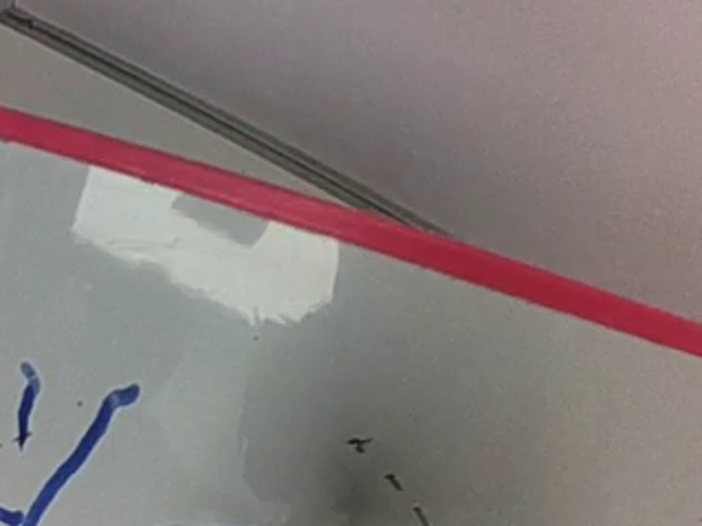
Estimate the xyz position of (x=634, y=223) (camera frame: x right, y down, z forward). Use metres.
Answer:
(0.193, -0.027, 0.491)

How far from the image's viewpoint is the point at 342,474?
5.40 inches

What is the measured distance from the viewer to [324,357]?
134mm

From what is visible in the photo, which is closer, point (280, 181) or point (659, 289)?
point (659, 289)

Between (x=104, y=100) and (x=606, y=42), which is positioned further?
(x=104, y=100)

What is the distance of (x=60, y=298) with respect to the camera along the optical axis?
13.5 centimetres

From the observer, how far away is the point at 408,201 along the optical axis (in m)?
0.584

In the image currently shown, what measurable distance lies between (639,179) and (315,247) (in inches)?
15.63

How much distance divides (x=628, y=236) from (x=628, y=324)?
1.301 feet

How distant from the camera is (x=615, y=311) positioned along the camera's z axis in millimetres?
131

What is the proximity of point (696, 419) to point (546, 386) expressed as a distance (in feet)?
0.103

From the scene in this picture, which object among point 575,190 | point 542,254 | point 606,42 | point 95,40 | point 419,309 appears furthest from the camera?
point 95,40

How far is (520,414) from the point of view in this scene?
0.439 feet

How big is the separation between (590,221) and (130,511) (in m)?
0.431

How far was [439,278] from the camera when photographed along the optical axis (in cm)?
13.1

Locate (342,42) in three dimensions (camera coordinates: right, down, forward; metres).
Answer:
(-0.004, -0.159, 0.534)

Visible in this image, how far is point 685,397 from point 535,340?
0.032 metres

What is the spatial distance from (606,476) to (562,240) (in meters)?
0.412

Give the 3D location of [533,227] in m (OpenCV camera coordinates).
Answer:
(0.132, -0.025, 0.536)

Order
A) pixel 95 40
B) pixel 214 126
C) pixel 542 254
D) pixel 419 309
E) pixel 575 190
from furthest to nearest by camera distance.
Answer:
1. pixel 95 40
2. pixel 214 126
3. pixel 542 254
4. pixel 575 190
5. pixel 419 309

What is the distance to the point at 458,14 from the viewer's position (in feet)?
1.560

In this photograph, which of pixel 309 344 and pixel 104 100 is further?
pixel 104 100

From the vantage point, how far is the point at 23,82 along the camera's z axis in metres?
0.570
